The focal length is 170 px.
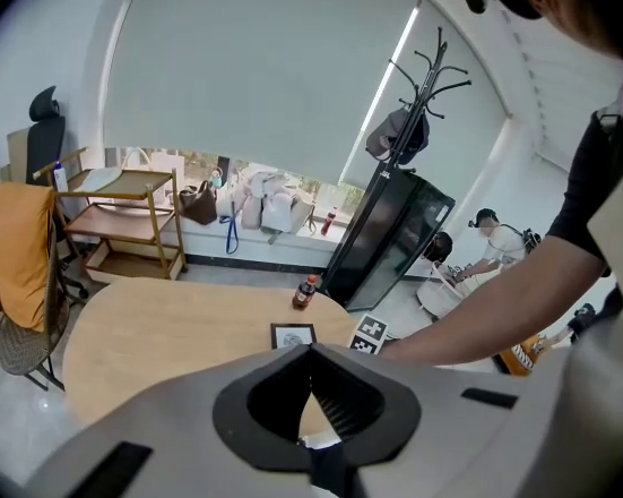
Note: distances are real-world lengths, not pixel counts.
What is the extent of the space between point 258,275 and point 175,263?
59.2cm

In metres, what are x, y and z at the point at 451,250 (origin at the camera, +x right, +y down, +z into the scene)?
(1.645, 0.006, 1.696)

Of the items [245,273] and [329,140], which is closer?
[329,140]

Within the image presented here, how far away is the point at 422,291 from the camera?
1.70 m

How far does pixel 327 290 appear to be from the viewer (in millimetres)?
1393

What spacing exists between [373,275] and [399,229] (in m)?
0.34

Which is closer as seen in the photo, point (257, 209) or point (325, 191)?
point (257, 209)

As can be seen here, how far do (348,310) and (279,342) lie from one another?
0.89 meters

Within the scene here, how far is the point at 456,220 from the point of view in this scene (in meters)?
1.82

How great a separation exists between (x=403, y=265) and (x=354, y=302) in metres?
0.44

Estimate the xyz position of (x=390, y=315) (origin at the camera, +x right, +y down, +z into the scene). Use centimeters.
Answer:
(73.4, 60.5, 143.6)

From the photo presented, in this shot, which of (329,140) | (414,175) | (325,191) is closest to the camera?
(414,175)

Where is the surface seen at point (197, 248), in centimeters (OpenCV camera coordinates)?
(-79.1, -1.0, 104.8)

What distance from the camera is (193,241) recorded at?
1013 millimetres

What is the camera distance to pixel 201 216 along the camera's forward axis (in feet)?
2.99

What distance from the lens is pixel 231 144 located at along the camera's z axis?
3.011 feet

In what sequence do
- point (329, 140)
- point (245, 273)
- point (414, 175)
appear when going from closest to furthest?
point (414, 175) < point (329, 140) < point (245, 273)

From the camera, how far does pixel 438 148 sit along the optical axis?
1196 mm

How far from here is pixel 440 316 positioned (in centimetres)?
154.9

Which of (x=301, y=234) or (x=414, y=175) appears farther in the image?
(x=301, y=234)

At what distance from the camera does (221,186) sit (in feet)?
3.30

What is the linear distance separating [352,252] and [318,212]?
0.60 meters

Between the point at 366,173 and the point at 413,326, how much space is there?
1.44m
